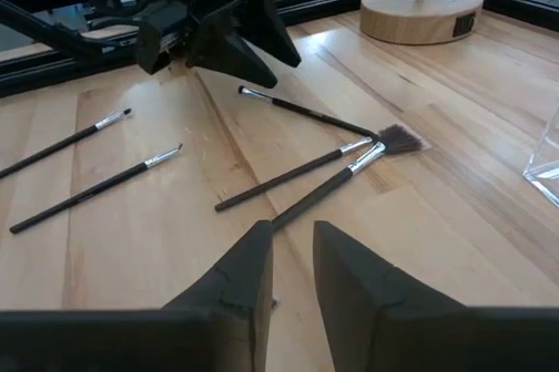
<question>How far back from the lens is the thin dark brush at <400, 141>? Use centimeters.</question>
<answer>Around 27.9 centimeters.</answer>
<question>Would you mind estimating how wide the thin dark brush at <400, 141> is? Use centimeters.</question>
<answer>It measures about 2.7 centimeters.</answer>
